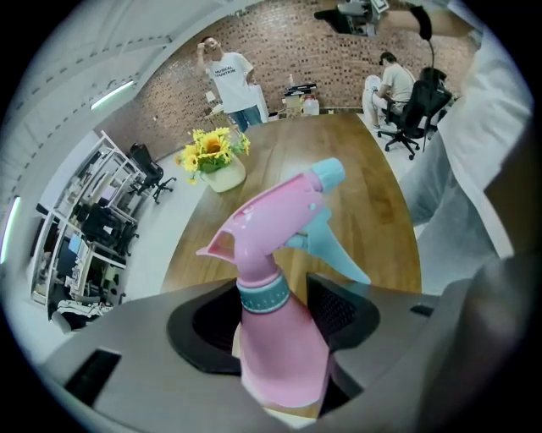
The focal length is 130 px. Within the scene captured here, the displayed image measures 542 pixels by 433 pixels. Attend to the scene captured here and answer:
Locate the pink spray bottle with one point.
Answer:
(281, 280)

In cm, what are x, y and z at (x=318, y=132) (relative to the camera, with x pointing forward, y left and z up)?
(43.5, -18.3, 32.3)

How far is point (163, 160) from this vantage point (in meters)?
3.623

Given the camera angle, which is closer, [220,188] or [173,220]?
[220,188]

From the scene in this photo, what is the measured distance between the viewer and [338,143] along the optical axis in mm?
371

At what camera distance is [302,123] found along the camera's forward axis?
51.2cm

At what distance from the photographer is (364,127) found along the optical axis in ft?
1.272

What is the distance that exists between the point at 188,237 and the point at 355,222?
0.431 meters

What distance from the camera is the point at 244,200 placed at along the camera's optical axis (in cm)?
34.8

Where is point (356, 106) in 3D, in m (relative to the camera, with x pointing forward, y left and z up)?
(1.848, -1.699, 2.186)

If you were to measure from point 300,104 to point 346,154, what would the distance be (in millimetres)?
2311

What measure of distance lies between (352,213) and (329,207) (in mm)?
50

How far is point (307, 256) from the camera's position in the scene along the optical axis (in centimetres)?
22.7

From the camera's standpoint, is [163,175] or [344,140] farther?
[163,175]

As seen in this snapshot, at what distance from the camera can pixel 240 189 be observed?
14.82 inches

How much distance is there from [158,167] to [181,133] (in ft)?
6.180

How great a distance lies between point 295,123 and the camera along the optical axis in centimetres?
52.8

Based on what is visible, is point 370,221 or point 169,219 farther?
point 169,219
